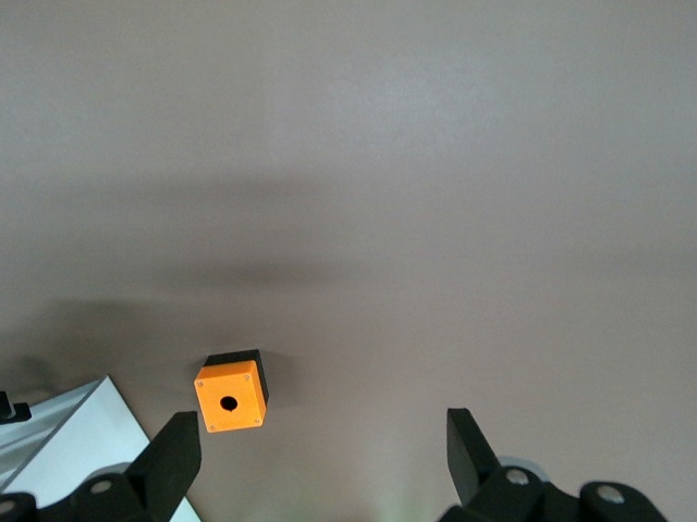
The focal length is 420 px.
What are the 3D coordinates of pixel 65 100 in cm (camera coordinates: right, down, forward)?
(-32.8, -18.7, 48.0)

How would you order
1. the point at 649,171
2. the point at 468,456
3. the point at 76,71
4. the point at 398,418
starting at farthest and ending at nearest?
the point at 398,418, the point at 649,171, the point at 76,71, the point at 468,456

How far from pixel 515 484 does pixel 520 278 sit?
1.628 feet

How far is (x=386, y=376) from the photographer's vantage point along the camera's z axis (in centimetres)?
59.4

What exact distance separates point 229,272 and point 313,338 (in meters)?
0.143

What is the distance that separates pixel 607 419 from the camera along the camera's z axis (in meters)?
0.628

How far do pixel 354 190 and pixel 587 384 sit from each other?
442mm

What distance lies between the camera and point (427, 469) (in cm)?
64.2

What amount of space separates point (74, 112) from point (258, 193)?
0.747ft

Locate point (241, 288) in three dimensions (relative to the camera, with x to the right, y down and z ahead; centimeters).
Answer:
(-14.3, 3.4, 55.0)

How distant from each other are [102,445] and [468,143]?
0.580 metres

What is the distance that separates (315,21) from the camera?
18.34 inches

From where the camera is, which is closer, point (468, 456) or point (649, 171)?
point (468, 456)

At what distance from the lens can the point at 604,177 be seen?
0.526 meters

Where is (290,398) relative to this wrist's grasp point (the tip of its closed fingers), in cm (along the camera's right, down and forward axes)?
(-7.6, 13.4, 43.4)

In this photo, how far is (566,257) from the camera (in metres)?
0.553

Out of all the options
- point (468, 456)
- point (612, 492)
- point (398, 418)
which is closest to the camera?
point (612, 492)

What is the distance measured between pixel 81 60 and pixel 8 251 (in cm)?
25.5

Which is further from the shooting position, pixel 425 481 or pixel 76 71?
pixel 425 481

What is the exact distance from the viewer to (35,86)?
474 millimetres

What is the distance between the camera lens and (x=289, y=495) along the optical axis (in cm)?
64.7

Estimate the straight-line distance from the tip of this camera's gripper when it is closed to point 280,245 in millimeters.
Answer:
389

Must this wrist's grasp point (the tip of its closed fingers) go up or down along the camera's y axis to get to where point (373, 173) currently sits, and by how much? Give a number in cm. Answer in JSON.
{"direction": "up", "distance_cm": 16.9}

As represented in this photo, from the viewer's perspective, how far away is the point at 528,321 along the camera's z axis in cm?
57.8

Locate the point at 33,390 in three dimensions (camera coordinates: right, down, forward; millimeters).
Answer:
(-438, 177, 575)

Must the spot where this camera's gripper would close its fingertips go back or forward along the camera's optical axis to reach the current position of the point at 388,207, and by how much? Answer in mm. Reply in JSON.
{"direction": "forward", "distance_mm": 364}

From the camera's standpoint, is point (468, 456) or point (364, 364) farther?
point (364, 364)
